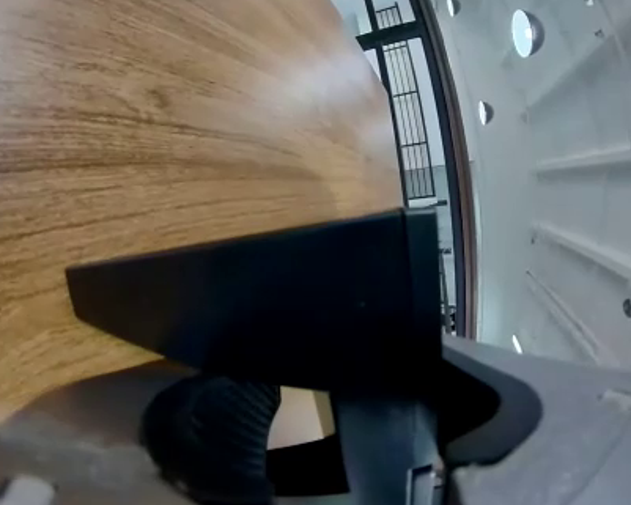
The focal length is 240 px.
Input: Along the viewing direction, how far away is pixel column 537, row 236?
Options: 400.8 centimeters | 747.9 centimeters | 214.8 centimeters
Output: 400.8 centimeters
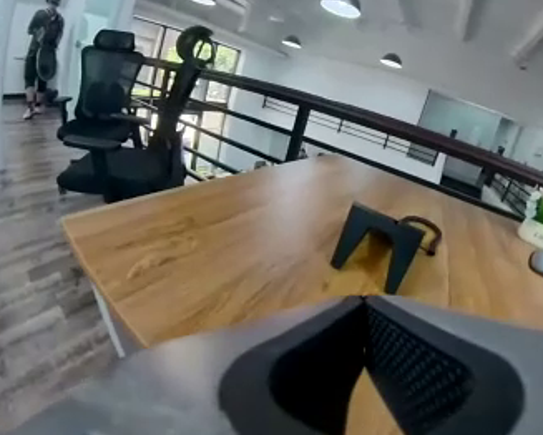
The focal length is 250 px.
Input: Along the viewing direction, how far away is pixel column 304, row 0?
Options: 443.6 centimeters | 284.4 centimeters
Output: 443.6 centimeters
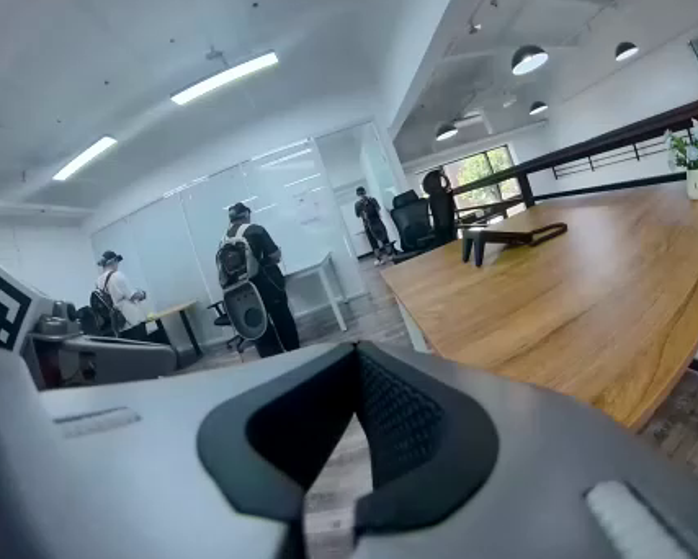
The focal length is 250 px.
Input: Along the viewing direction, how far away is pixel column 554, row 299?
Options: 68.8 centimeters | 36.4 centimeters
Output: 36.4 centimeters
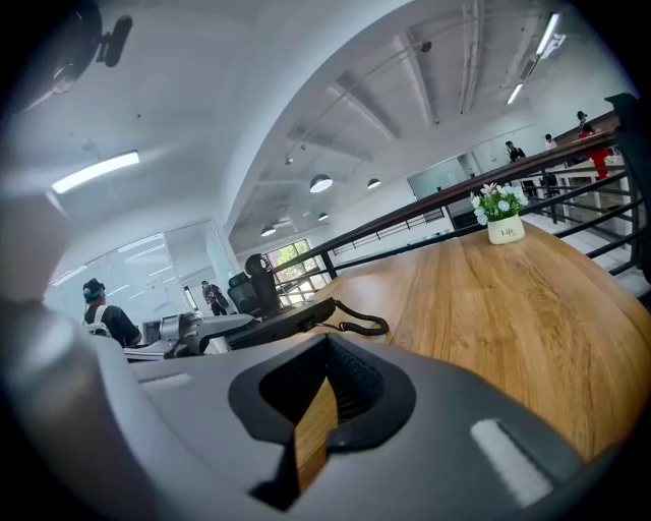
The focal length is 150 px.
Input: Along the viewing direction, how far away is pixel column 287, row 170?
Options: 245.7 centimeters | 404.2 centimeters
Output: 404.2 centimeters
